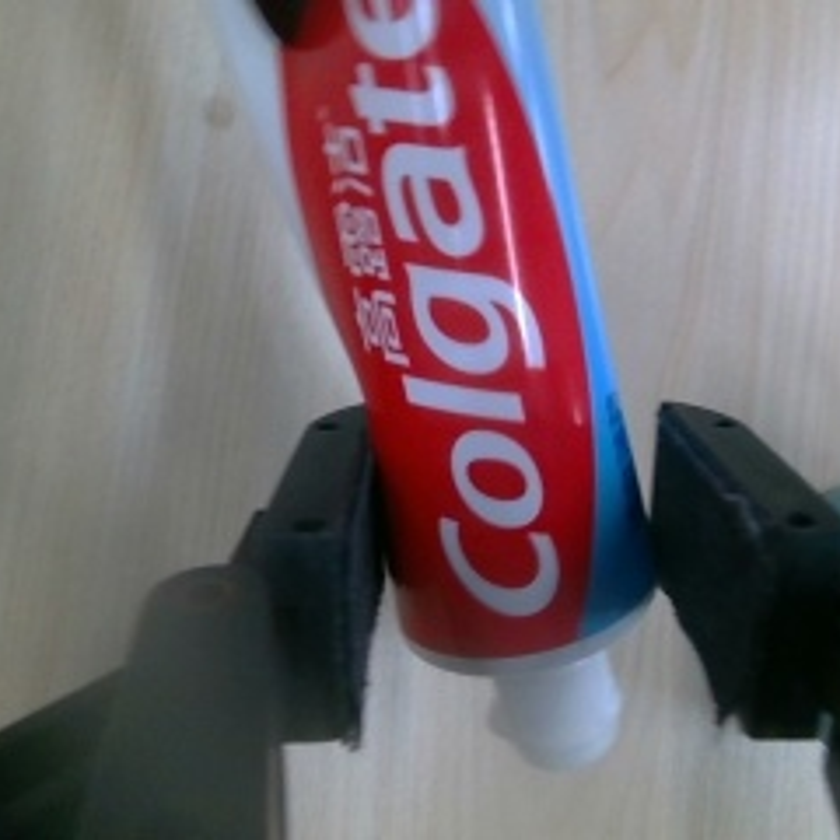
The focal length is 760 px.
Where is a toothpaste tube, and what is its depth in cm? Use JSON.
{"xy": [397, 96], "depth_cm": 6.6}
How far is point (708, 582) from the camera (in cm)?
8.1
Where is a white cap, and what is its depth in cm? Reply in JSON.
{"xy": [558, 705], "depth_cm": 8.6}
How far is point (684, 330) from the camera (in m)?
0.189
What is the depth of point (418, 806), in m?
0.156
